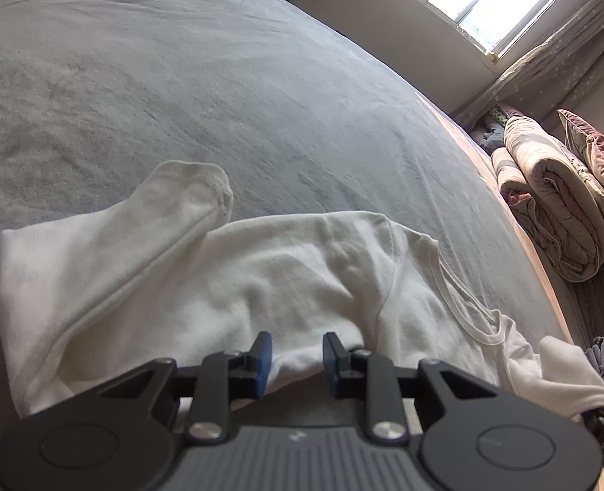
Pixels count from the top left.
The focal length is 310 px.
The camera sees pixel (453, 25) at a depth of 65.7 inches.
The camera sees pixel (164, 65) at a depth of 11.2 inches.
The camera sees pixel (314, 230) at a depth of 9.3 inches.
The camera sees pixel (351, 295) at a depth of 8.5 inches.
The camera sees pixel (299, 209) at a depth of 10.0 inches.
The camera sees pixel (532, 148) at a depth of 31.3 inches.
